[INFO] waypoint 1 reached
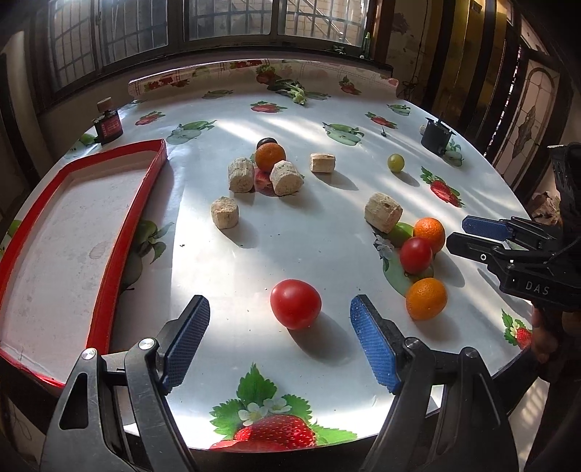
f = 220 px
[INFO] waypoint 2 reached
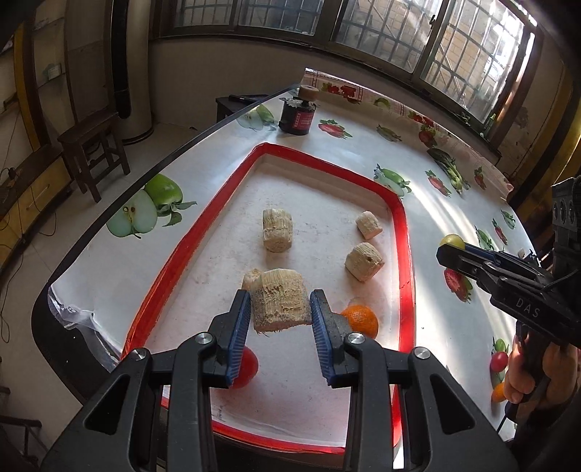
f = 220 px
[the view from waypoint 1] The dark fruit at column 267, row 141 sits 0.264 m from the camera.
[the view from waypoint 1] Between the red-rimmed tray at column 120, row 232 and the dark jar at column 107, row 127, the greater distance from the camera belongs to the dark jar.
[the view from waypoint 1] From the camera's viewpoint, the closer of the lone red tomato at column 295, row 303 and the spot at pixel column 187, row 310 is the spot at pixel column 187, row 310.
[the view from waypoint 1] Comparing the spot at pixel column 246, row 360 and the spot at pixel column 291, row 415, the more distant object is the spot at pixel column 246, row 360.
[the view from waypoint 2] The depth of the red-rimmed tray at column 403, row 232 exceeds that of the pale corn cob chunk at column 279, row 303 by 0.132 m.
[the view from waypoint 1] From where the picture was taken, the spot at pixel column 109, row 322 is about 0.112 m away.
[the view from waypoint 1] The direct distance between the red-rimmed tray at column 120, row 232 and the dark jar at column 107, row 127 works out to 0.347 m.
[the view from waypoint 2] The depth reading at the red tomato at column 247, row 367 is 0.123 m.
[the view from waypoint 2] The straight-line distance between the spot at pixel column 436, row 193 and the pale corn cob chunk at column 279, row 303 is 0.439 m.
